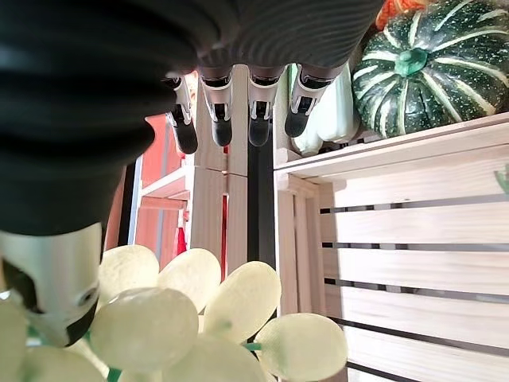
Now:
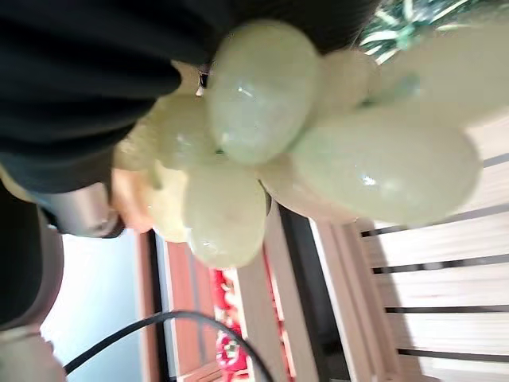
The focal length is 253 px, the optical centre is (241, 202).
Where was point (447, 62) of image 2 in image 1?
moved
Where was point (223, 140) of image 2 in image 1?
moved
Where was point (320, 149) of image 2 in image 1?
moved
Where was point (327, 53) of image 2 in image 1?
moved
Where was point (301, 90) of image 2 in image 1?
moved
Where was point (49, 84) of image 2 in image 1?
on the gripper
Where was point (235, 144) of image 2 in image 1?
moved
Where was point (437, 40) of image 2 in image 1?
moved
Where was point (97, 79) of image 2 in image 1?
on the gripper
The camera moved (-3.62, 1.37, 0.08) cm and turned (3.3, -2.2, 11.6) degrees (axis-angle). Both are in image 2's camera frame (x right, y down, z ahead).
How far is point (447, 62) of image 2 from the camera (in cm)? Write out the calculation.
Same point in image 1: it moved, so can't triangulate
Estimated depth ≈ 4.3 cm
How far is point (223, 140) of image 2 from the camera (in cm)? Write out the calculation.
Same point in image 1: it moved, so can't triangulate
Estimated depth ≈ 6.9 cm
